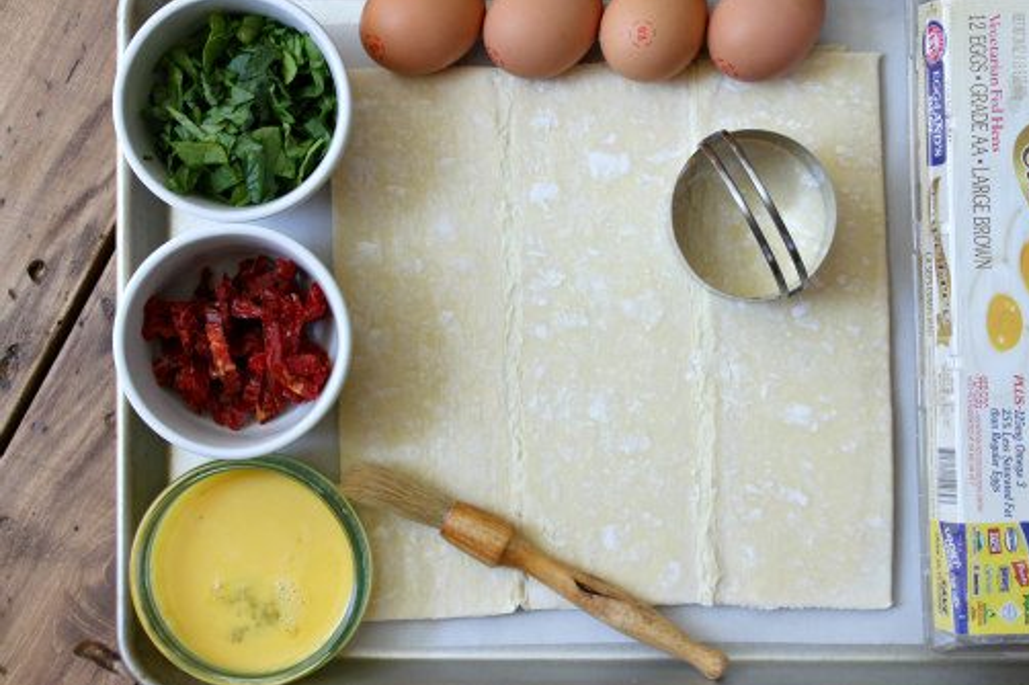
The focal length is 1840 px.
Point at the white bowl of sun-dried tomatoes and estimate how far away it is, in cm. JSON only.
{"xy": [232, 341], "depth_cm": 76.0}
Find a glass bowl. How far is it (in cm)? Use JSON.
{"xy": [183, 649], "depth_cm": 76.2}
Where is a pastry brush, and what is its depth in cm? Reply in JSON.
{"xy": [523, 558], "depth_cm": 76.5}
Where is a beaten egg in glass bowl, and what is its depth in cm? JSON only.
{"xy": [251, 573], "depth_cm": 76.9}
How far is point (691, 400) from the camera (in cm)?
78.5
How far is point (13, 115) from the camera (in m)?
0.794
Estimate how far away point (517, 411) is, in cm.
78.4
